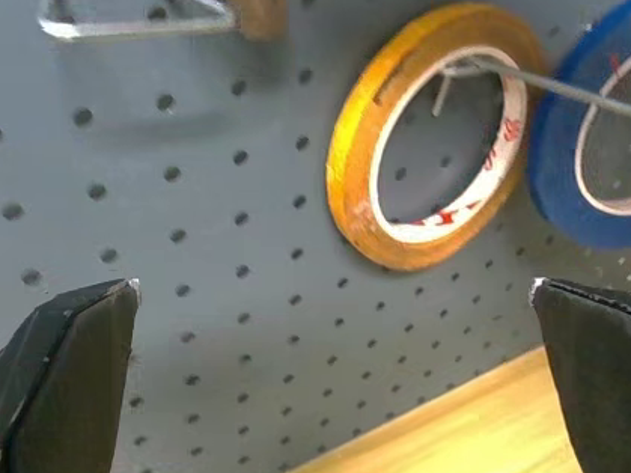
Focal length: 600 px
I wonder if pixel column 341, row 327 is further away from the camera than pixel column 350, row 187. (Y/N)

Y

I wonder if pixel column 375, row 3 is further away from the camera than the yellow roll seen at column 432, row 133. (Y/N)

N

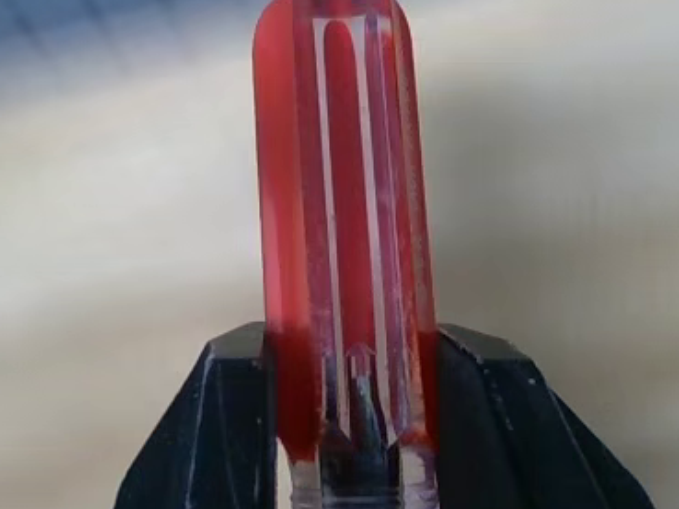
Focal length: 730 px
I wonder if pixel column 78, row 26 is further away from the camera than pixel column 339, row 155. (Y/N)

Y

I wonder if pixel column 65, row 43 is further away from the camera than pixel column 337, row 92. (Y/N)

Y

